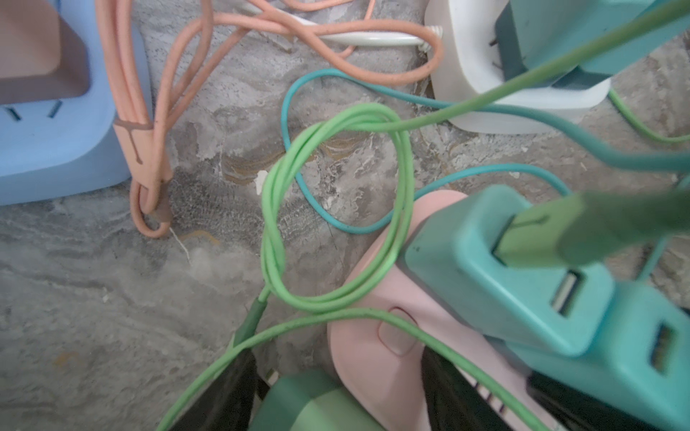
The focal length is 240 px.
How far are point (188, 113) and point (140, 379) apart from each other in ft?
0.410

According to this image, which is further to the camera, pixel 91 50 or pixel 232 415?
pixel 91 50

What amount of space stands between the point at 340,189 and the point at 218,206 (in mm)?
66

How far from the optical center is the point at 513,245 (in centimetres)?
5.9

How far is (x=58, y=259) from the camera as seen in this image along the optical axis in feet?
0.371

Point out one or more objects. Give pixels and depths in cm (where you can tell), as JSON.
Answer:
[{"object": "blue socket", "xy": [55, 142], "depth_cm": 9.3}, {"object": "pale green cable", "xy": [403, 179]}]

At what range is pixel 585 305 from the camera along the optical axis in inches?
2.37

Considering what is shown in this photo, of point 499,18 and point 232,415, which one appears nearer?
point 232,415

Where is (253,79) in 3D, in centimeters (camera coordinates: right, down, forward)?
(-5.0, -7.6, 14.1)

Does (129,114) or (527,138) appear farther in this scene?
(527,138)

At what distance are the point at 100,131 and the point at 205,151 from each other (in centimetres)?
4.1

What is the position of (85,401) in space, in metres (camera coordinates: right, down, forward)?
(-0.112, 0.075, 0.106)

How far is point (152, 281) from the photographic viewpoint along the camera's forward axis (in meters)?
0.117

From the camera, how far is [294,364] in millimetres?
120

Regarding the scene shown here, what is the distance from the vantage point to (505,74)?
125mm

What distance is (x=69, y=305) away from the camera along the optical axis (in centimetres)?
11.1

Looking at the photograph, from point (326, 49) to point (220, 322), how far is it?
12.2 centimetres

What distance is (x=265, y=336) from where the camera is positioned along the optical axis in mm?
103
